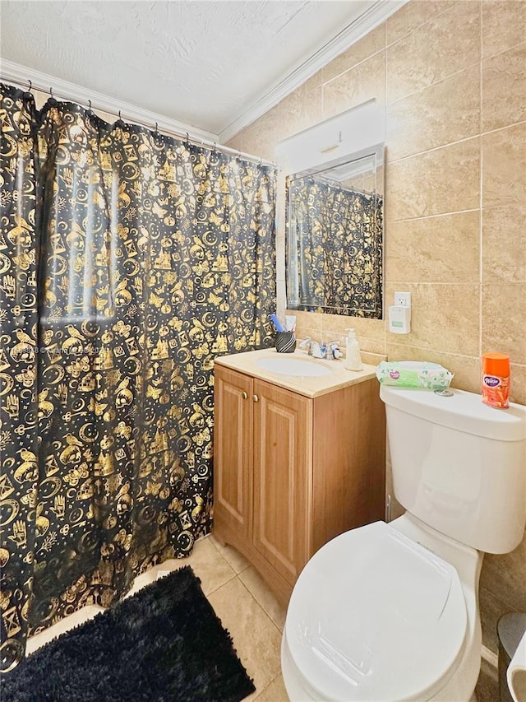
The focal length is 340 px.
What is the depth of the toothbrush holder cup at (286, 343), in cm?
181.2
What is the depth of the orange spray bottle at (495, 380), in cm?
103.7
